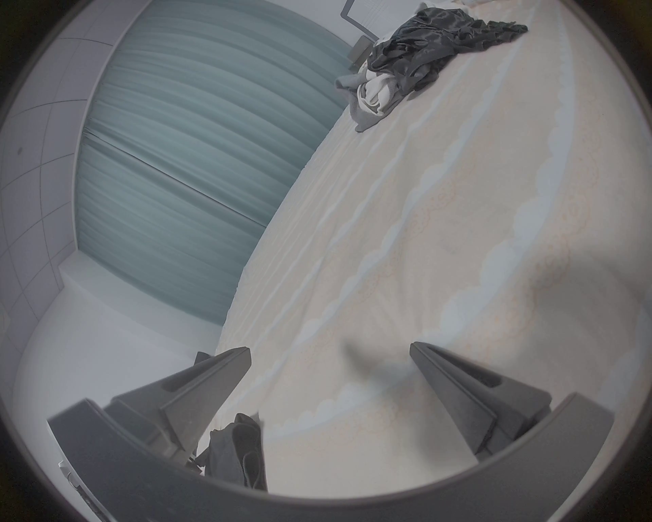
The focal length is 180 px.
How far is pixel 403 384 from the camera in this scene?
71mm

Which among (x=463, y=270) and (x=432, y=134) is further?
(x=432, y=134)

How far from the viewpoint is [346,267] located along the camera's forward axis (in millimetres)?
160

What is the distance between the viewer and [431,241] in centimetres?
9.4

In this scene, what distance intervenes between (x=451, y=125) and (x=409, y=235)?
11.8cm

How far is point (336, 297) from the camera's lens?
15.1 centimetres

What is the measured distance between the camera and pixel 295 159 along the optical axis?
4.198 ft

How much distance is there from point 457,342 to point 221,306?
7.750ft

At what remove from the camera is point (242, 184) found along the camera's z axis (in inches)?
51.50

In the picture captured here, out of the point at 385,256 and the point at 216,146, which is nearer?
the point at 385,256

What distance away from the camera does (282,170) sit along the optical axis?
1.309 m

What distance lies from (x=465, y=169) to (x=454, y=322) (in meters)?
0.097

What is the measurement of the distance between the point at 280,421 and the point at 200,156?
171.3cm

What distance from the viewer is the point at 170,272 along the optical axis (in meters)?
1.569

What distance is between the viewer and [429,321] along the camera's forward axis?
76 mm

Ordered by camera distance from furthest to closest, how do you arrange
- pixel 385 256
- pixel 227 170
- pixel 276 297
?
pixel 227 170
pixel 276 297
pixel 385 256

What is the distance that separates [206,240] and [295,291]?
5.572 ft

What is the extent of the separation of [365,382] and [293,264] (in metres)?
0.228

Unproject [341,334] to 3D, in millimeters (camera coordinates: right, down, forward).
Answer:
(11, 54, 124)

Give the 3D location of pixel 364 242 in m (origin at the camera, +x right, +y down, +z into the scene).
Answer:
(0.034, -0.017, 0.152)

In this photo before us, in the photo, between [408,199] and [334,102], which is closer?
[408,199]

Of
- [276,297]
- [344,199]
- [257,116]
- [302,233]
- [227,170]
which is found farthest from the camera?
[227,170]

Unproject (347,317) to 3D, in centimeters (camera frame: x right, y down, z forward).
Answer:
(1.6, 4.1, 12.7)
